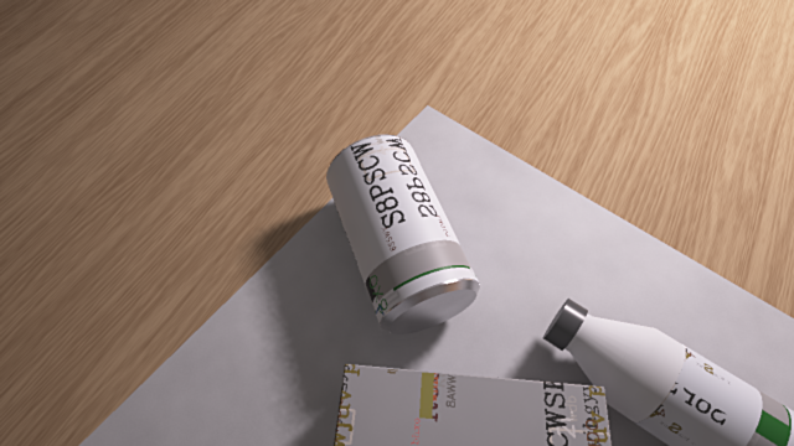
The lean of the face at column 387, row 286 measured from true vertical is 44°.
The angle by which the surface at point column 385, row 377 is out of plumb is 90°.
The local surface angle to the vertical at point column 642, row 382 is 55°.
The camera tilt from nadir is 30°.
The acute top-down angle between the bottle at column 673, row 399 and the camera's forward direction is 55°.
